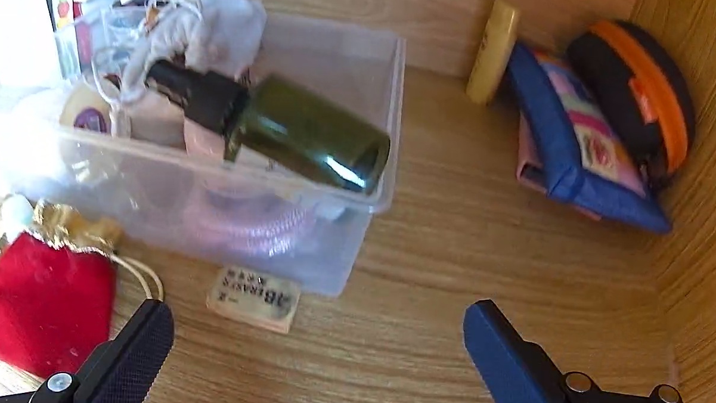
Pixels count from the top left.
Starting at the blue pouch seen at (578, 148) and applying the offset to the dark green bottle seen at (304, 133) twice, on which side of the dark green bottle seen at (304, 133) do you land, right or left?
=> left
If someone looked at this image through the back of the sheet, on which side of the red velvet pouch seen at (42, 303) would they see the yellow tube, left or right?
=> left
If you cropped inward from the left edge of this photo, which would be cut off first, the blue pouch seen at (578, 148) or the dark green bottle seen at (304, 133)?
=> the dark green bottle
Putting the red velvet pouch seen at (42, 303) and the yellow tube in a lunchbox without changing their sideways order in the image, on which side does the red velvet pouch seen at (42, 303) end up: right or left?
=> left
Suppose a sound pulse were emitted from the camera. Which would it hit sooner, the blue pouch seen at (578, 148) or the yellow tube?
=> the blue pouch
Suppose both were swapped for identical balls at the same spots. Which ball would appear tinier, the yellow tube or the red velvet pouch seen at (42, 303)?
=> the yellow tube
